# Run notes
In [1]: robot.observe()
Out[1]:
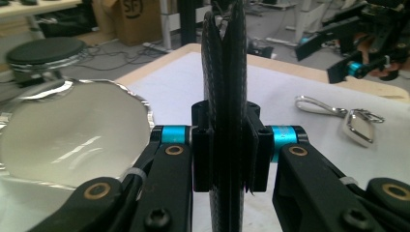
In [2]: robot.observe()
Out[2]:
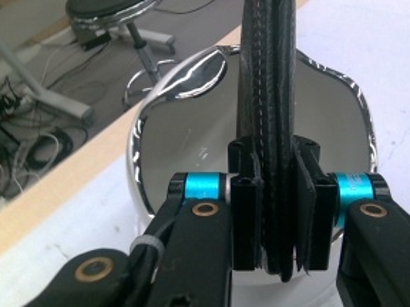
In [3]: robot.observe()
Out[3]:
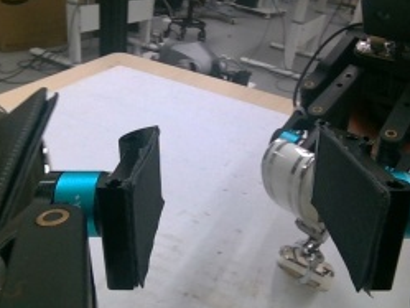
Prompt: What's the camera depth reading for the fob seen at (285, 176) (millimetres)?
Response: 173 mm

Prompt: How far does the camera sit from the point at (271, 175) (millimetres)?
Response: 179 mm

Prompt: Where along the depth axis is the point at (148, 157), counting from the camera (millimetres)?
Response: 95 mm

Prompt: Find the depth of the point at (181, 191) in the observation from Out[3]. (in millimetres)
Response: 342 mm

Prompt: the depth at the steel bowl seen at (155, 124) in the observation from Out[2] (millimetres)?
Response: 162 mm

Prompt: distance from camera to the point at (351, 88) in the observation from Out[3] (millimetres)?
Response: 201 mm

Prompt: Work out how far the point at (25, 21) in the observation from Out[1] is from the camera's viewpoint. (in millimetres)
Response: 1423 mm

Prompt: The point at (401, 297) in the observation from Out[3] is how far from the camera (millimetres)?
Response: 272 mm

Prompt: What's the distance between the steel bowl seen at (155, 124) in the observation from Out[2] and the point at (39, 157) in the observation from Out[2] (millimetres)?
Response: 1419 mm

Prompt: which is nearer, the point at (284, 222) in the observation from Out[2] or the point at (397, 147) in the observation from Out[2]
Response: The point at (284, 222) in the observation from Out[2]

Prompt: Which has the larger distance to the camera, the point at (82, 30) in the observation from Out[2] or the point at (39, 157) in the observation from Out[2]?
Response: The point at (82, 30) in the observation from Out[2]

